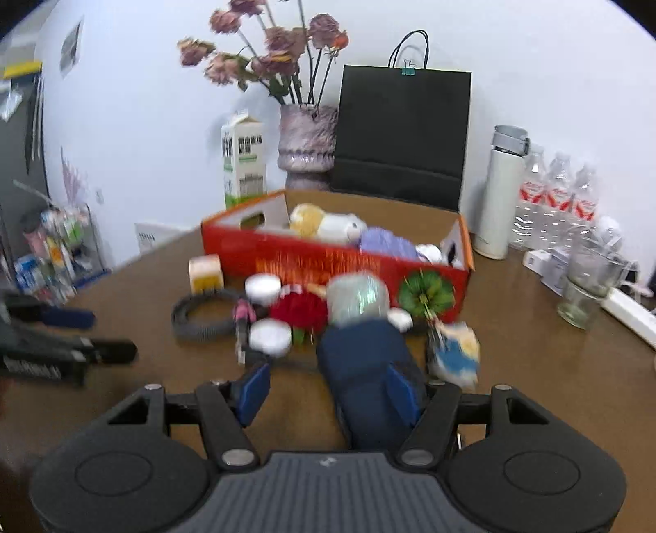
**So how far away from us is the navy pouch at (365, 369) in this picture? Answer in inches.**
8.2 inches

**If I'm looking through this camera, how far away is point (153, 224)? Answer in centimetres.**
108.1 centimetres

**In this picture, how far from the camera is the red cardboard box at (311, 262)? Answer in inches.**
13.2 inches

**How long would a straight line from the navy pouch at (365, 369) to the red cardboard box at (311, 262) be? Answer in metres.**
0.160 metres

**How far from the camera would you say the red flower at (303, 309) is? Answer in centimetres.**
28.5 centimetres

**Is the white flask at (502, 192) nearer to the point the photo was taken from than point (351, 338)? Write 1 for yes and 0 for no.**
0

